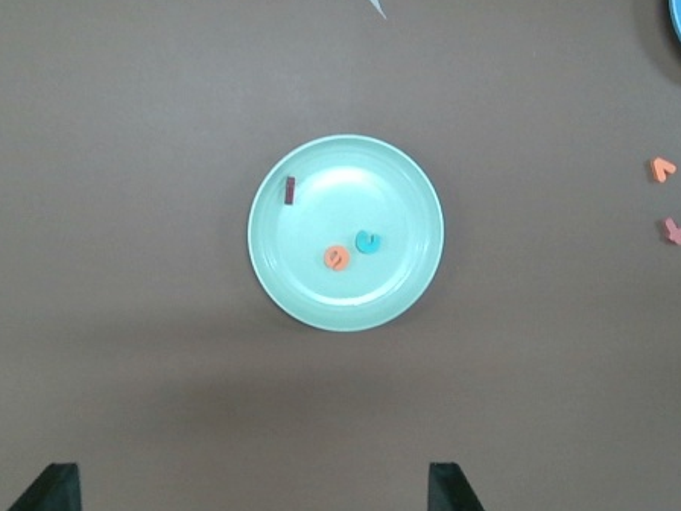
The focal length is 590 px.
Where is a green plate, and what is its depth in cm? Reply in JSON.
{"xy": [357, 184], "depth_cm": 60.5}
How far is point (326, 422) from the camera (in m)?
0.637
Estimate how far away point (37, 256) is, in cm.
60.1
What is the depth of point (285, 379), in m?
0.630
